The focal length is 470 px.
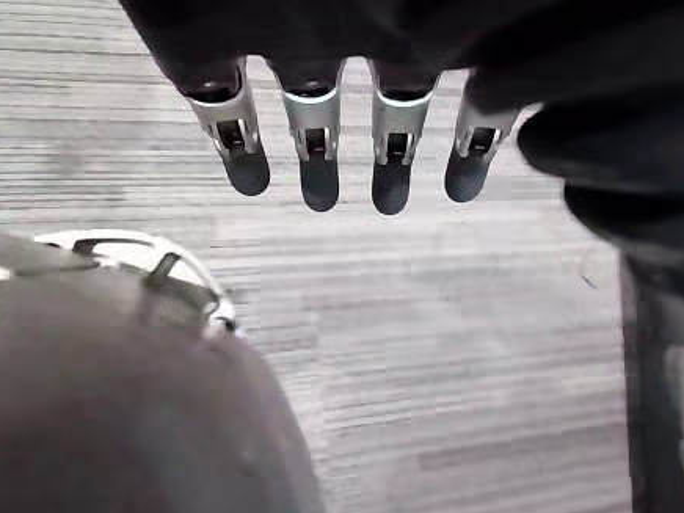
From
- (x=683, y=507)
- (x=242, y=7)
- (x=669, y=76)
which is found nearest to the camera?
(x=669, y=76)

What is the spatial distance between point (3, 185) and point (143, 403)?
21.11 inches

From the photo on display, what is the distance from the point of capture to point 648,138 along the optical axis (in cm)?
6.0

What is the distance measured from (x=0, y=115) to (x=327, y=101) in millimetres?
555

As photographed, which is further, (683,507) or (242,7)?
(683,507)

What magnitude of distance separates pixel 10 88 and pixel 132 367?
556mm

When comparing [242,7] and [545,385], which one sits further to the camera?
[545,385]

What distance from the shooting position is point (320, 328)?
595mm

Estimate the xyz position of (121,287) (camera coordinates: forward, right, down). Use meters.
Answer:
(0.180, -0.080, 0.012)

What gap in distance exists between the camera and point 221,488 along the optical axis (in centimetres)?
10.3

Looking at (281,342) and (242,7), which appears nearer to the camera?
(242,7)

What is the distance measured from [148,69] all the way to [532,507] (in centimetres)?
73.7

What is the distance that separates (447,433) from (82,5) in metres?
0.659

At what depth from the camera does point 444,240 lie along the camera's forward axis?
643 mm

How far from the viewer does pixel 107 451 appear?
98 millimetres

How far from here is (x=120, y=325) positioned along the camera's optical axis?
0.148 meters

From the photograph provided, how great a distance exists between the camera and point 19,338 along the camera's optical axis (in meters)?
0.126

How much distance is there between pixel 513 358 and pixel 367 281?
0.770 feet

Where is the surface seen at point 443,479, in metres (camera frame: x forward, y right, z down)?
(0.595, 0.135, 0.296)

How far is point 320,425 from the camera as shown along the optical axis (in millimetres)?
576

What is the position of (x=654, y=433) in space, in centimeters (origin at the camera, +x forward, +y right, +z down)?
(62.2, 44.4, 25.0)

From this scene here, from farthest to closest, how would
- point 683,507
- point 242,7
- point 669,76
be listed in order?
point 683,507
point 242,7
point 669,76

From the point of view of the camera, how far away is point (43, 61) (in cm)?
56.3
